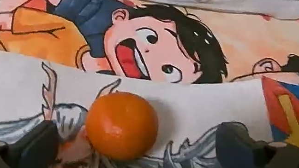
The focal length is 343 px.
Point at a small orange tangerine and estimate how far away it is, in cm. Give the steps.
Position in the image: (122, 125)
Endpoints: (86, 123), (158, 130)
Apparent size = √((158 − 86)² + (130 − 123)²) = 72 px
Actual size ≈ 3.3 cm
Depth = focal length × actual size ÷ apparent size = 343 × 3.3 ÷ 72 = 15.7 cm
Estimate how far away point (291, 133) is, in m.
0.175
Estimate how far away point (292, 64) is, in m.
0.228
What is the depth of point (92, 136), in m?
0.153
